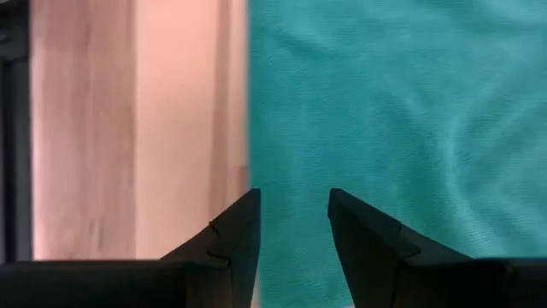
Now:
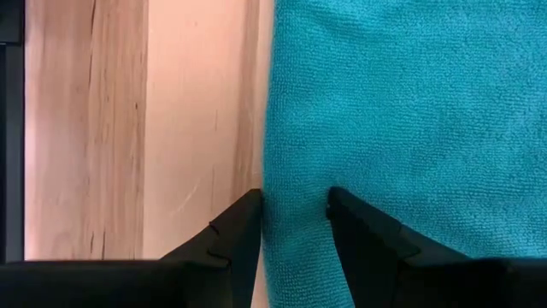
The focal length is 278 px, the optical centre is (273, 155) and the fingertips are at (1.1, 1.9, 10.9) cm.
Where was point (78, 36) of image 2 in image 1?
[76, 48]
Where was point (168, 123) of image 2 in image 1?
[156, 125]
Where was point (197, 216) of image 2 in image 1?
[182, 205]
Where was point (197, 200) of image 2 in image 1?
[182, 191]
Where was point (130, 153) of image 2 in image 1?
[123, 152]
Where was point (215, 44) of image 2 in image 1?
[194, 54]
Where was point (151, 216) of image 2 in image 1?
[143, 205]
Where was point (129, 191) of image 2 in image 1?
[123, 184]
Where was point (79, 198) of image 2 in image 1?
[79, 190]
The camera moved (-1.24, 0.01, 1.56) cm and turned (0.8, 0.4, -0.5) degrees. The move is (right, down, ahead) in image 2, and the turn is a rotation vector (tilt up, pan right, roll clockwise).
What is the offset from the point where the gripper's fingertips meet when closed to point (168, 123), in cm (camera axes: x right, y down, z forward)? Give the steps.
Match in image 1: (156, 125)
Lens distortion: small
With the camera's turn undone = (156, 125) rotated by (-0.8, -0.4, 0.5) degrees = (154, 128)
Parallax in x = 154 - 168 = -14 px
Pixels from centre = 154 - 273 = -119 px
Depth = (focal length * move right - pixels from centre * move ahead) / parallax = (278 * (-1.24) - (-119) * 1.56) / (-14) = (-344.72 - (-185.64)) / (-14) = -159.08 / (-14) = 11.4 cm
Right of the camera = (x - centre x) * depth / focal length = (168 - 273) * 11.4 / 278 = -4.3 cm
Down from the camera = (y - centre y) * depth / focal length = (123 - 155) * 11.4 / 278 = -1.3 cm
Offset = (right, down, depth) - fingertips = (-4.3, -1.3, 11.4) - (1.1, 1.9, 10.9) = (-5.4, -3.2, 0.5) cm
Between the fingers? no
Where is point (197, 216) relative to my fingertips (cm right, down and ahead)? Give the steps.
Match in image 1: (182, 205)
Lens distortion: small
With the camera's turn undone = (182, 205) rotated by (-0.8, -0.4, 0.5) degrees = (179, 208)
Parallax in x = 179 - 197 = -18 px
Pixels from centre = 179 - 273 = -94 px
Depth = (focal length * move right - pixels from centre * move ahead) / parallax = (278 * (-1.24) - (-94) * 1.56) / (-18) = (-344.72 - (-146.64)) / (-18) = -198.08 / (-18) = 11.0 cm
Right of the camera = (x - centre x) * depth / focal length = (197 - 273) * 11.0 / 278 = -3.0 cm
Down from the camera = (y - centre y) * depth / focal length = (216 - 155) * 11.0 / 278 = 2.4 cm
Offset = (right, down, depth) - fingertips = (-3.0, 2.4, 11.0) - (1.1, 1.9, 10.9) = (-4.1, 0.5, 0.1) cm
Between the fingers? maybe
